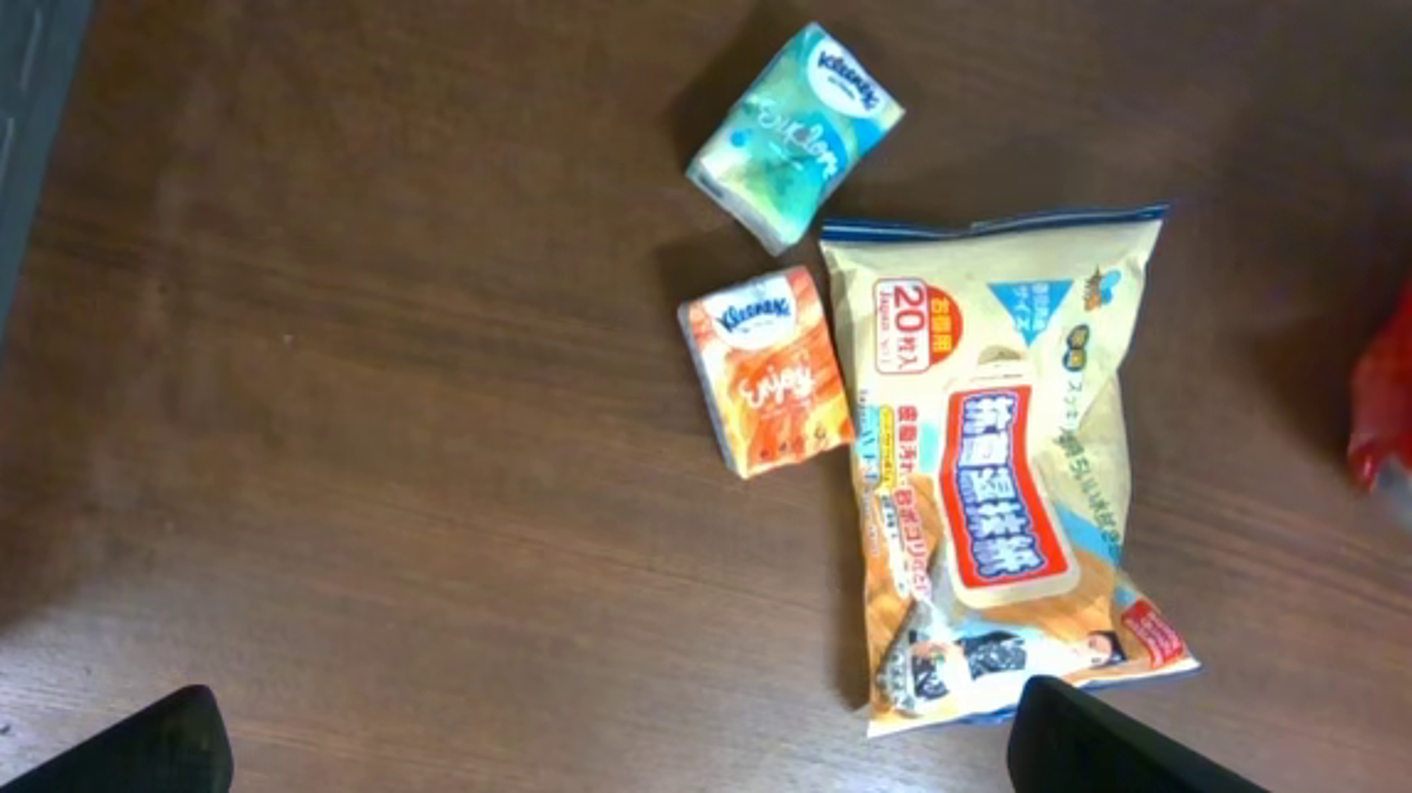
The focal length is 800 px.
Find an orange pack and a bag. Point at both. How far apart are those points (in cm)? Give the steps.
Orange pack: at (757, 333), depth: about 31.1 cm
Bag: at (986, 311), depth: about 31.9 cm
Offset in the image plane: about 9.4 cm
Depth offset = 31.9 - 31.1 = 0.8 cm
Straight-line distance = sqrt(offset in the image plane^2 + depth offset^2) = sqrt(9.4^2 + 0.8^2) = 9.4 cm
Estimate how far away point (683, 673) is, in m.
0.353
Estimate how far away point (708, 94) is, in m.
0.334
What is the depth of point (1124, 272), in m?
0.322
